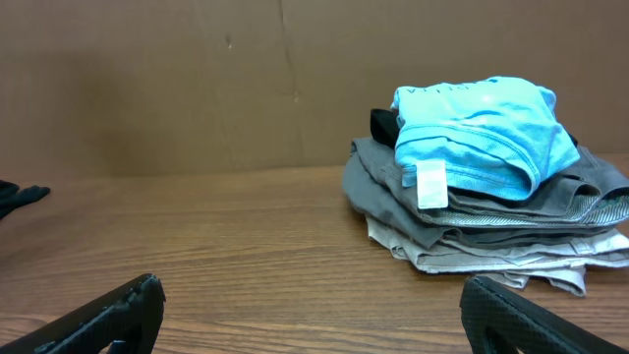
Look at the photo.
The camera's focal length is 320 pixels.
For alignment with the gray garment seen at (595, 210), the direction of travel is right.
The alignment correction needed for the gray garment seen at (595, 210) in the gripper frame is 271 mm right and 86 mm down.
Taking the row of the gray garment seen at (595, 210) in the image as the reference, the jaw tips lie below it.
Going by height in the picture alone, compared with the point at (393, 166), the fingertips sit lower.
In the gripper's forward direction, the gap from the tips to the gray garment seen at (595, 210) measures 192 mm.
